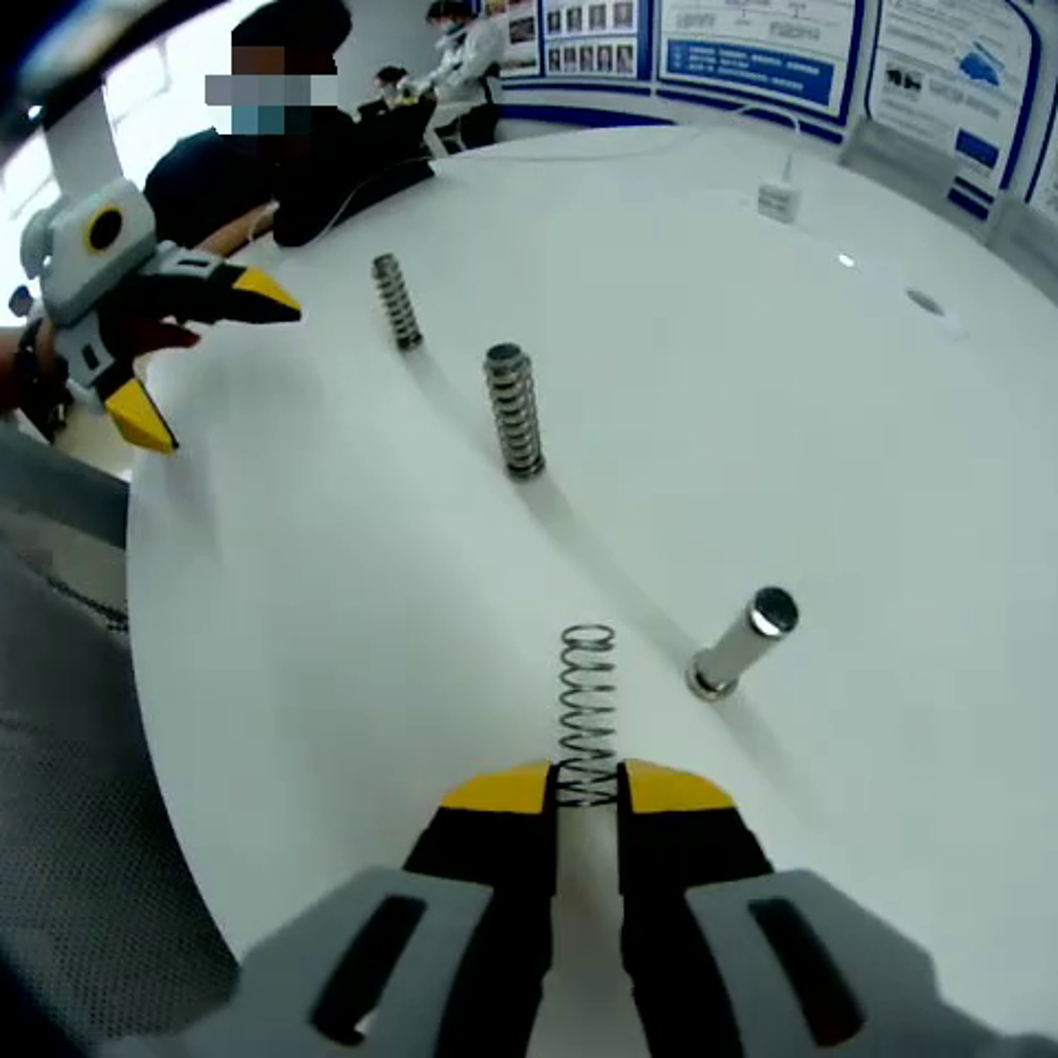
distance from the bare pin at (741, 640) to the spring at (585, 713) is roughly 60 millimeters
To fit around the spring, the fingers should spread 17 millimeters.
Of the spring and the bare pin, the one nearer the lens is the bare pin.
